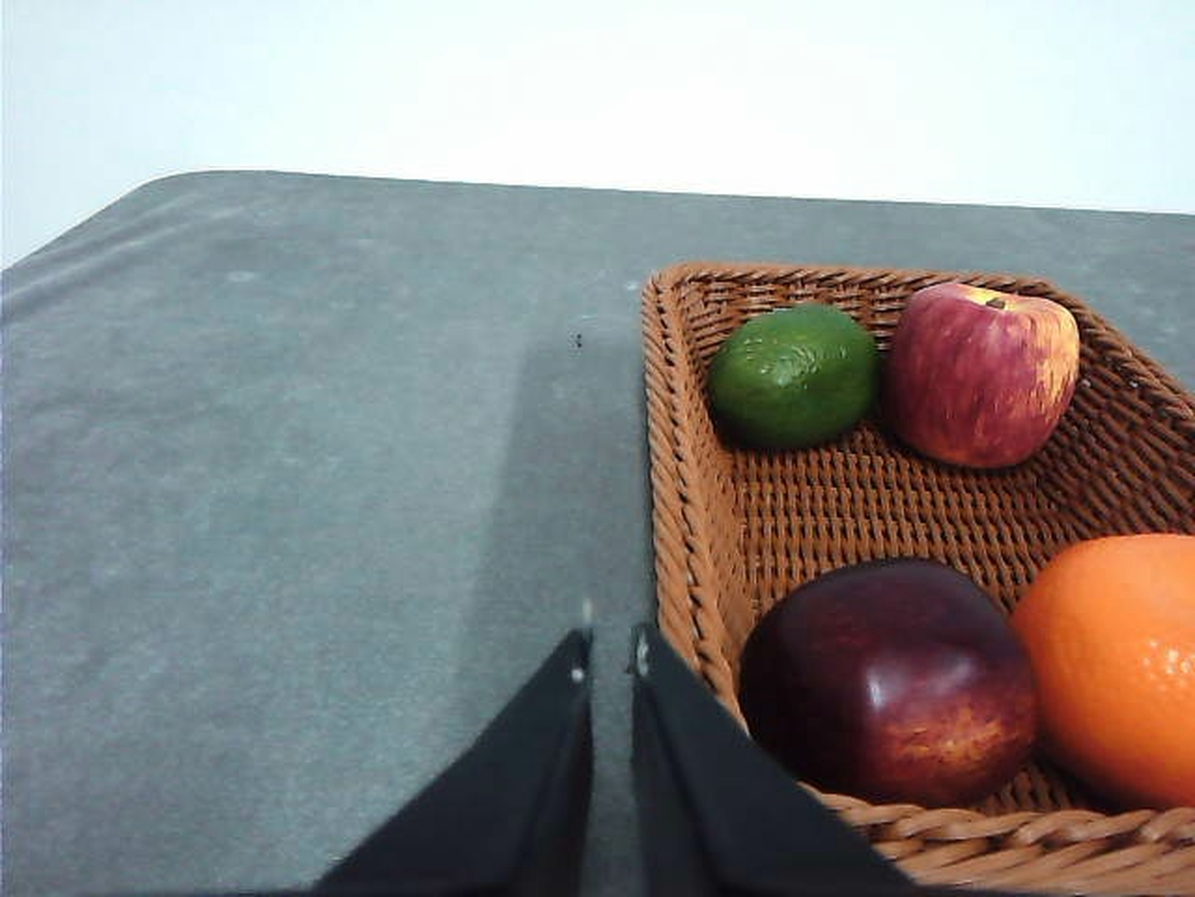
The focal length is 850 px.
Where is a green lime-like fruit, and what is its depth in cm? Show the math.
Location: (794, 374)
Edge pixels: (711, 405), (876, 350)
Span in the image = √((876 - 711)² + (405 - 350)²) = 174 px
Physical span ≈ 7.2 cm
Distance from the camera = focal length × physical span / span in the image = 850 × 7.2 / 174 = 35.2 cm
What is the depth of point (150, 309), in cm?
48.3
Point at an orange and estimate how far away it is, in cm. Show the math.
Location: (1121, 662)
Edge pixels: (1104, 539), (1104, 791)
Span in the image = 791 - 539 = 252 px
Physical span ≈ 6.5 cm
Distance from the camera = focal length × physical span / span in the image = 850 × 6.5 / 252 = 21.9 cm
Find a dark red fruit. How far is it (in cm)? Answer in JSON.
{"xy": [895, 679], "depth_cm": 18.8}
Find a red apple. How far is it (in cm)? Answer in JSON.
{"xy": [981, 370], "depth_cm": 31.9}
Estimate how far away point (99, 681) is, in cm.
26.0
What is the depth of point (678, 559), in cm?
22.0
